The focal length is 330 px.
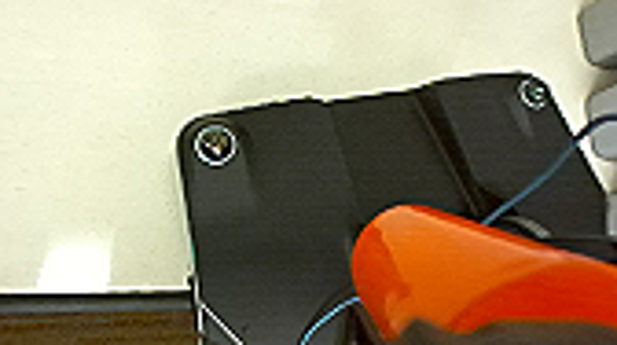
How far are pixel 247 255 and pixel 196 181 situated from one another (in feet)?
0.38

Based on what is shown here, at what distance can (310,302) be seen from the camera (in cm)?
40.1

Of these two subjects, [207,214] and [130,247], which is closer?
[207,214]

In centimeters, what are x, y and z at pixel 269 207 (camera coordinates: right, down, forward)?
(-5.0, 4.5, 43.2)

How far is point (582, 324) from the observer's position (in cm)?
10.4

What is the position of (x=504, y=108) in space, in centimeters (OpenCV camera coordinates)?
(33.1, -10.9, 56.1)

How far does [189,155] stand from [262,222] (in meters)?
0.13

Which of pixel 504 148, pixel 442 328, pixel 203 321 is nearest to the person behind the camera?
pixel 442 328

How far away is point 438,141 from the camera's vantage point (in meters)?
0.54

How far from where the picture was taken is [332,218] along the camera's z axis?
43.7cm

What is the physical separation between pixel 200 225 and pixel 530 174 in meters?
0.50

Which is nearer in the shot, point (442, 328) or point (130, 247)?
point (442, 328)

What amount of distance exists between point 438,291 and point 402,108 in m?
0.48

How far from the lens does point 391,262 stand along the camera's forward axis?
0.588 feet

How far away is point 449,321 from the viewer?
0.13 metres

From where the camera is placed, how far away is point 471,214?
498 mm

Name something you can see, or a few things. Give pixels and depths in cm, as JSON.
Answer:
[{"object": "orange bowl", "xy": [479, 269], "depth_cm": 14.2}]

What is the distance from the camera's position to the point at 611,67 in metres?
0.90
